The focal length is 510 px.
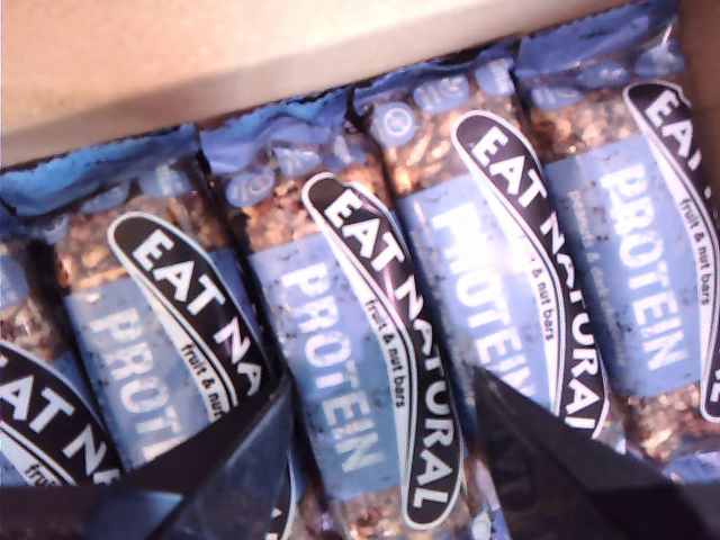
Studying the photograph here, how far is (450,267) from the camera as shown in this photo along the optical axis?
5.01 inches

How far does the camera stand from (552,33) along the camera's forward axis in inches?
4.97

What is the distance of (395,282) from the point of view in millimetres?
125

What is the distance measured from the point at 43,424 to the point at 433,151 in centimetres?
10.8

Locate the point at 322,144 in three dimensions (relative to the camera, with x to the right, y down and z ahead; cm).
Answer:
(-1.1, -3.2, 12.4)

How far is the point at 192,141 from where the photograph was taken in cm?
11.8

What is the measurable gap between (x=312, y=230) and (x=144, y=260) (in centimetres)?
3.9

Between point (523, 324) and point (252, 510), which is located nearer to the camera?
point (252, 510)

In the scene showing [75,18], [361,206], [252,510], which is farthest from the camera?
[361,206]

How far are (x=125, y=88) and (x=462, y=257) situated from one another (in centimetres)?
8.1

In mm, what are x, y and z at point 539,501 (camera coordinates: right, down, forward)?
(31, 41, 92)

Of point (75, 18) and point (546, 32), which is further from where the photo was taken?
point (546, 32)

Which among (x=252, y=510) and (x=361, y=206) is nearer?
(x=252, y=510)

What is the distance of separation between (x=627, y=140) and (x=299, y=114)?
81 mm

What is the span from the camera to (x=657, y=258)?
5.11 inches

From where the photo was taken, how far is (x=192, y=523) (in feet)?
0.253

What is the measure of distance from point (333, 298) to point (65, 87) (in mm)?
68

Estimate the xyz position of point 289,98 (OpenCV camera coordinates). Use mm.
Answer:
(-18, -41, 118)

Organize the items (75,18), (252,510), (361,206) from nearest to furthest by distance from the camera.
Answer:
(75,18)
(252,510)
(361,206)

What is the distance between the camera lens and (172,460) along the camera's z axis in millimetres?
87

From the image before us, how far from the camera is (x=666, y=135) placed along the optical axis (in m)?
0.126

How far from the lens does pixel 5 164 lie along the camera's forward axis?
0.339 ft

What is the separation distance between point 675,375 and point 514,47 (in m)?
0.094
